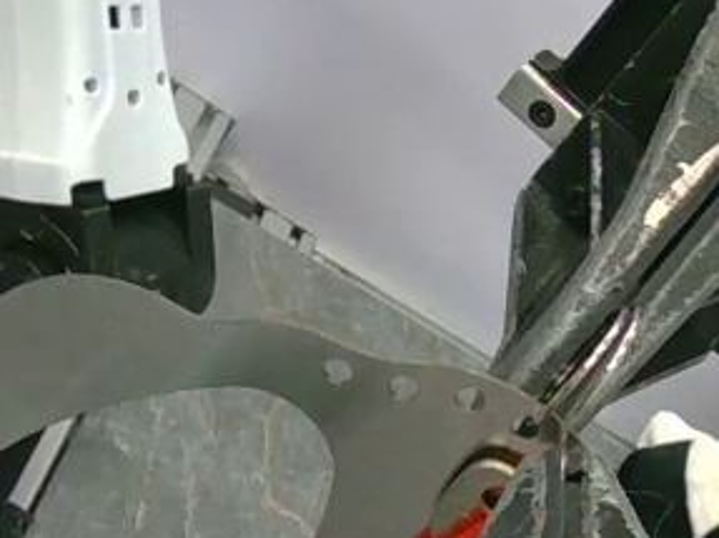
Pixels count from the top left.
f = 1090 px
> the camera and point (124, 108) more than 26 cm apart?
yes
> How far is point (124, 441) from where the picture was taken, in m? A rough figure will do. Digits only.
0.56
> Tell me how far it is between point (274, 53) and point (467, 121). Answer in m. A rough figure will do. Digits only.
0.14
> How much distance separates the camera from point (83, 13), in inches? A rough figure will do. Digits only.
16
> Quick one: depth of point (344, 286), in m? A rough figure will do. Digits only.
0.75
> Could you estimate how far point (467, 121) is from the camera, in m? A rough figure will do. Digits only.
0.76
